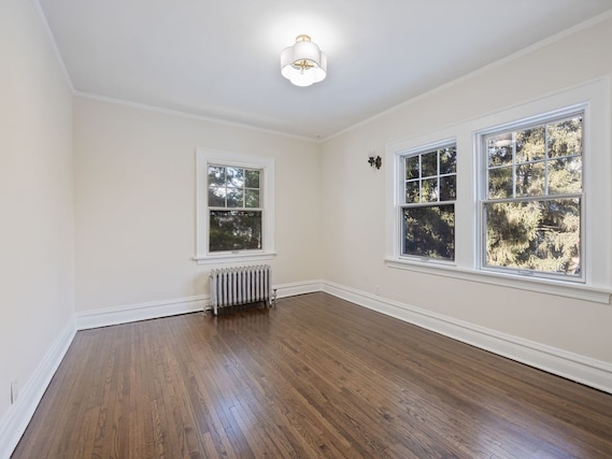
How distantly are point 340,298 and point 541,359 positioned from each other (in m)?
2.86

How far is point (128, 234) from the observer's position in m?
3.91

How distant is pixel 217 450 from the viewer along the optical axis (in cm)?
168

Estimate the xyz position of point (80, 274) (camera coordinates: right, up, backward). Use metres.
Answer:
(-2.71, -0.54, -3.62)

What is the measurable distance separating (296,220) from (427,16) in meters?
3.55

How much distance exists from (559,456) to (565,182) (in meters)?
2.06

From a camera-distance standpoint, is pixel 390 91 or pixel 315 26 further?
pixel 390 91

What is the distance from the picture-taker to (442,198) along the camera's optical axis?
349cm

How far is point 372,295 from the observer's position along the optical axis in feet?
14.2

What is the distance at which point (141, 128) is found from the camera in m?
3.98

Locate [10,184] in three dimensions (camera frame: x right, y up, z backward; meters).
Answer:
(-1.74, 0.27, -1.80)

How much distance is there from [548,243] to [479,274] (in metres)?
0.66

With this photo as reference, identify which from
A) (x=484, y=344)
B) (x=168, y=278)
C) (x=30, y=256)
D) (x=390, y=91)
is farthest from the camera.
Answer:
(x=168, y=278)

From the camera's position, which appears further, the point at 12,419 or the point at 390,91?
the point at 390,91

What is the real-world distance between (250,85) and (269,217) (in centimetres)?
214

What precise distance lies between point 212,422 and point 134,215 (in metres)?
2.98

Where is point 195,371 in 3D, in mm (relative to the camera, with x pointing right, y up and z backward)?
(-959, -1237, -2586)

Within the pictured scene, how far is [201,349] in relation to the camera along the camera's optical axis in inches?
119

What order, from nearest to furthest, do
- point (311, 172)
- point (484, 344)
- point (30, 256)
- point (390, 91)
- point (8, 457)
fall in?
point (8, 457), point (30, 256), point (484, 344), point (390, 91), point (311, 172)

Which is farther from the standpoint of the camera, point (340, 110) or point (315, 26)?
point (340, 110)

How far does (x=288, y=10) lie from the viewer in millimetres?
2198

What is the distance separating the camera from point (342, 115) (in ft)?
14.0

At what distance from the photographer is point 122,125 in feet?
12.7
